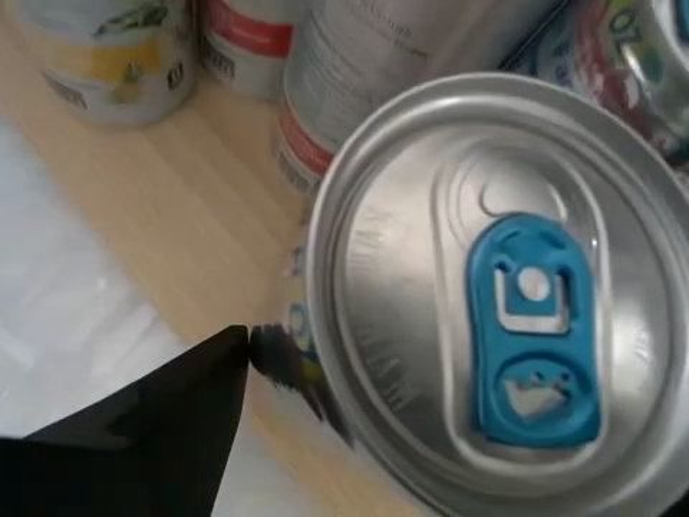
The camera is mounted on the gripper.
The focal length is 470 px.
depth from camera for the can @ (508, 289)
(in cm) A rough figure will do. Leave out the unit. 6
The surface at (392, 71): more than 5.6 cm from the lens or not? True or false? True
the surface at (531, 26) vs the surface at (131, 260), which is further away surface at (131, 260)
